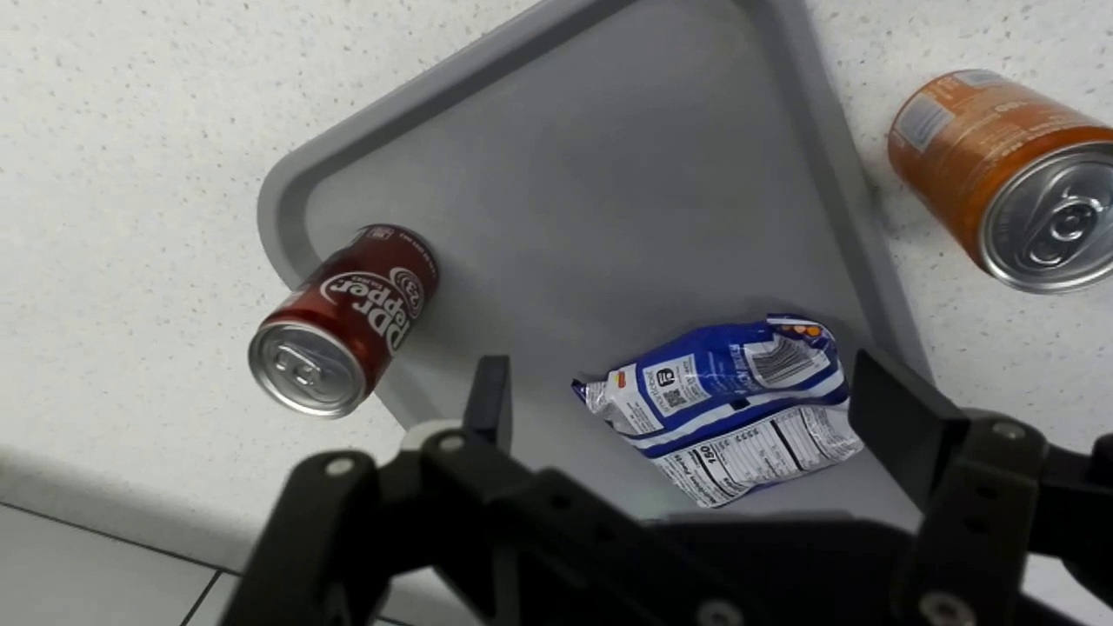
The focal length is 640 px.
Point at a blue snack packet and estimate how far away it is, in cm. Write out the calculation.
Location: (728, 401)
Endpoints: (633, 444), (841, 368)
Apparent span = sqrt((841 - 633)^2 + (444 - 368)^2) = 221 px
True span ≈ 11.7 cm
Depth = focal length * true span / apparent span = 640 * 11.7 / 221 = 33.9 cm
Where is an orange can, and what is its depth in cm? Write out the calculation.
Location: (998, 155)
Endpoints: (973, 259), (1050, 98)
Apparent span = sqrt((1050 - 973)^2 + (259 - 98)^2) = 178 px
True span ≈ 6.4 cm
Depth = focal length * true span / apparent span = 640 * 6.4 / 178 = 23.0 cm
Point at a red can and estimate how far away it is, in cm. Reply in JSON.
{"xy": [330, 337], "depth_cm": 26.9}
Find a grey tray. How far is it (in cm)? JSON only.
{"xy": [612, 159], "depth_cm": 31.2}
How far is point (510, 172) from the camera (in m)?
0.324
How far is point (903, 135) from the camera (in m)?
0.274
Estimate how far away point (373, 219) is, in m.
0.350
